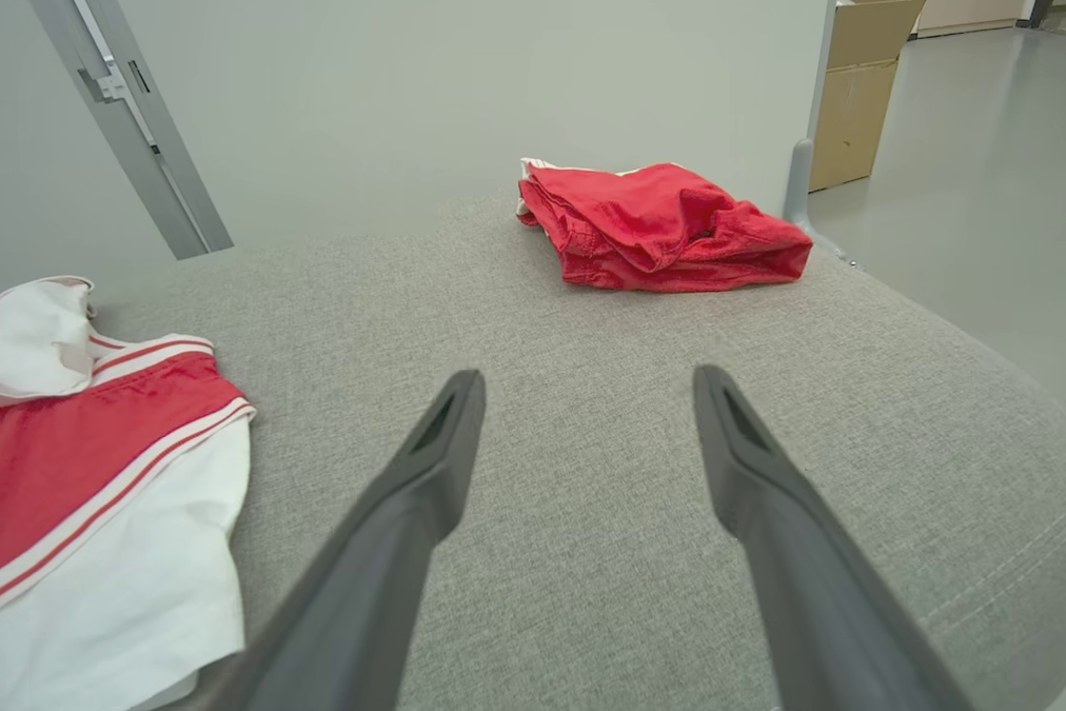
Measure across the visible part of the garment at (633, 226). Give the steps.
Actual size ~ 19.3 cm
Edge pixels: (524, 222), (803, 233)
Size in pixels = sqrt((803 - 524)**2 + (233 - 222)**2) = 279 px
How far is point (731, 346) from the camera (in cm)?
27.8
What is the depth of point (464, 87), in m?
0.709
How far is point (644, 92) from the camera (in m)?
0.798
